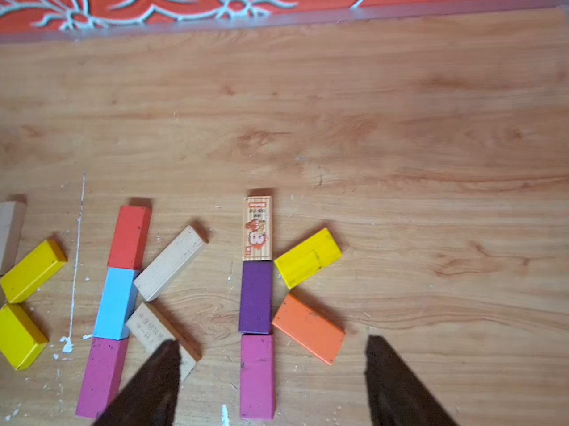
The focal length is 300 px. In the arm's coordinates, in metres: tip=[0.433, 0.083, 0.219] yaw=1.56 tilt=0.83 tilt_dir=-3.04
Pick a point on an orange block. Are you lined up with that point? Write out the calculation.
Orange block: pixel (308, 328)
Going straight down, the gripper lands at: (301, 323)
Error right in the picture: about 0.006 m
Error up in the picture: about -0.004 m
Picture right, in the arm's axes = (cos(yaw), sin(yaw)) = (cos(1.56), sin(1.56)) = (0.011, 1.000)
Picture up, in the arm's axes = (-sin(yaw), cos(yaw)) = (-1.000, 0.011)
Move = error right * picture right + error up * picture up = 0.006 * (0.011, 1.000) + (-0.004) * (-1.000, 0.011) = (0.004, 0.006) m
New position = tip + move = (0.433, 0.083) + (0.004, 0.006) = (0.437, 0.089) m
Distance to move = sqrt(0.004^2 + 0.006^2) = 0.007 m
Lined up (within 0.02 m)? 0.007 < 0.02, so yes
